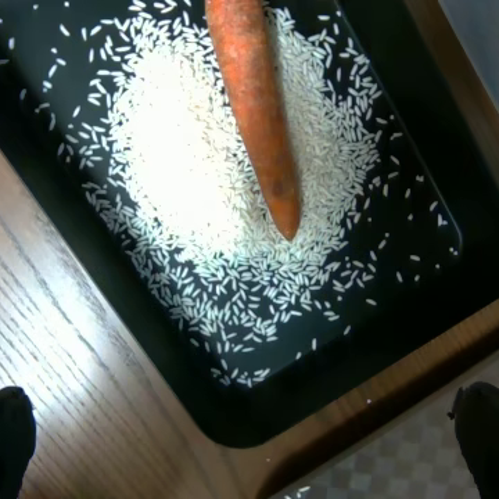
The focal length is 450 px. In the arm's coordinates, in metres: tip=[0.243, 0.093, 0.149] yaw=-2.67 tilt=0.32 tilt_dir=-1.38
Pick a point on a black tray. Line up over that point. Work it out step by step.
Black tray: at (240, 415)
Where the gripper would land: (214, 270)
Error right in the picture: about 0.015 m
Error up in the picture: about -0.081 m
Picture right, in the arm's axes = (cos(yaw), sin(yaw)) = (cos(-2.67), sin(-2.67)) = (-0.891, -0.454)
Picture up, in the arm's axes = (-sin(yaw), cos(yaw)) = (0.454, -0.891)
Move = error right * picture right + error up * picture up = 0.015 * (-0.891, -0.454) + (-0.081) * (0.454, -0.891) = (-0.050, 0.065) m
Goal = tip + move = (0.243, 0.093) + (-0.050, 0.065) = (0.193, 0.158) m
Distance to move = sqrt((-0.050)^2 + 0.065^2) = 0.082 m
Lined up before the move (within 0.02 m)? 0.082 >= 0.02, so no
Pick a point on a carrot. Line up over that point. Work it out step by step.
Carrot: at (252, 82)
Where the gripper would land: (214, 270)
Error right in the picture: about 0.017 m
Error up in the picture: about 0.096 m
Picture right, in the arm's axes = (cos(yaw), sin(yaw)) = (cos(-2.67), sin(-2.67)) = (-0.891, -0.454)
Picture up, in the arm's axes = (-sin(yaw), cos(yaw)) = (0.454, -0.891)
Move = error right * picture right + error up * picture up = 0.017 * (-0.891, -0.454) + 0.096 * (0.454, -0.891) = (0.028, -0.093) m
Goal = tip + move = (0.243, 0.093) + (0.028, -0.093) = (0.271, 0.000) m
Distance to move = sqrt(0.028^2 + (-0.093)^2) = 0.097 m
Lined up before the move (within 0.02 m)? 0.097 >= 0.02, so no
